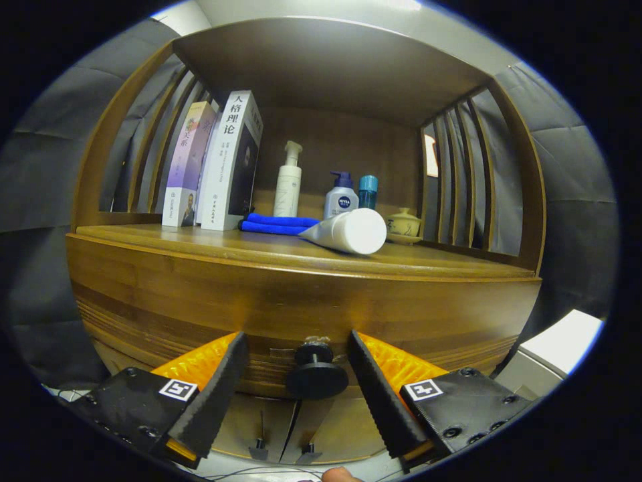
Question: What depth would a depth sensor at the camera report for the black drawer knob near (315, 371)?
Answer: 10.6 cm

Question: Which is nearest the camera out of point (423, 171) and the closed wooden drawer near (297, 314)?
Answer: the closed wooden drawer near (297, 314)

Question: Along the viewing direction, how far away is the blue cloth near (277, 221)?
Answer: 41.8 cm

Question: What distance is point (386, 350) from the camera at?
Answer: 11.1 cm

